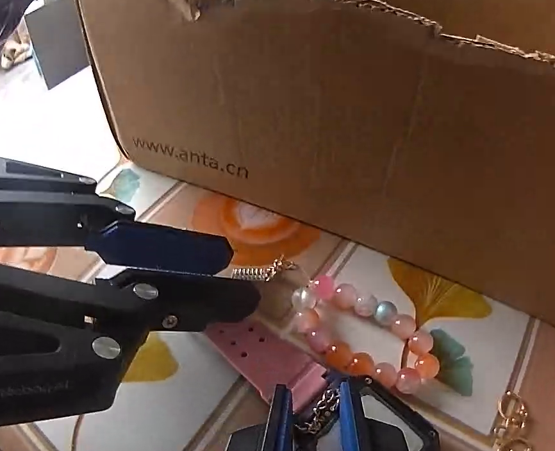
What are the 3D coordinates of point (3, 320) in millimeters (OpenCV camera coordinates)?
(-62, 17, 71)

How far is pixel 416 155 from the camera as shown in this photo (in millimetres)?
131

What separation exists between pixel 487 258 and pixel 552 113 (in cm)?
7.1

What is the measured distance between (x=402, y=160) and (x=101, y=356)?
11.4cm

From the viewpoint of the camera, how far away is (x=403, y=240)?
16.2cm

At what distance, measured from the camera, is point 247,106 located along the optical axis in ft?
0.514

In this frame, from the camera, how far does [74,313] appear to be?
0.086m

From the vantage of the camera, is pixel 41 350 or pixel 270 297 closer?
pixel 41 350

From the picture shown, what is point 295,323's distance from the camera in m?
0.149

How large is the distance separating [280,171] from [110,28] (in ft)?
0.364

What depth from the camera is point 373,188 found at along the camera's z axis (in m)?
0.152

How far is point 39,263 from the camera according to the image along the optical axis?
183mm

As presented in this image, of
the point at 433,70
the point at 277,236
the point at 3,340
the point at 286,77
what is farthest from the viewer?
the point at 277,236

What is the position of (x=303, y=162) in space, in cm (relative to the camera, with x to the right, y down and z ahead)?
(1.0, -2.6, 16.3)

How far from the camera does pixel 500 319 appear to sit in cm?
14.9

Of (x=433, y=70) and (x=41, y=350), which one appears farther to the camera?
(x=433, y=70)

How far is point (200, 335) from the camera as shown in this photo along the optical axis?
152 mm

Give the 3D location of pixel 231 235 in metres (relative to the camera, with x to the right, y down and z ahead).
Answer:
(-0.022, 0.004, 0.187)

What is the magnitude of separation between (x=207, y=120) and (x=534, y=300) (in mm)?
164

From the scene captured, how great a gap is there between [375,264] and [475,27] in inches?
9.36

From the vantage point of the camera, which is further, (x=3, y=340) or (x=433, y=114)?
(x=433, y=114)

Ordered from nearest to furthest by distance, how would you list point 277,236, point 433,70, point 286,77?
1. point 433,70
2. point 286,77
3. point 277,236

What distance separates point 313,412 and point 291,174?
0.099 m
